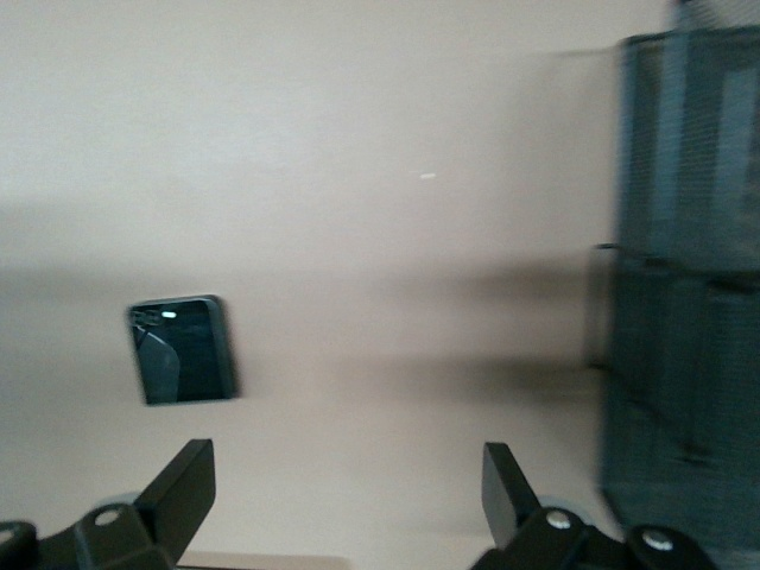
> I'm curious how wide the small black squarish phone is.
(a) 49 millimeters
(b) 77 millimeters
(b)
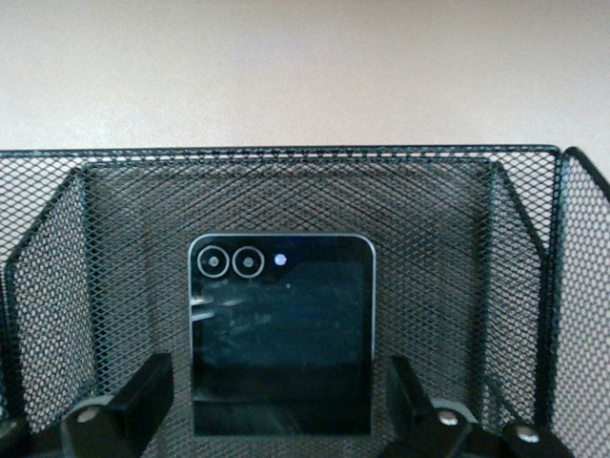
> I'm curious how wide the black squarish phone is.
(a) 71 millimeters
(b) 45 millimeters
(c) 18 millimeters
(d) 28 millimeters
(a)
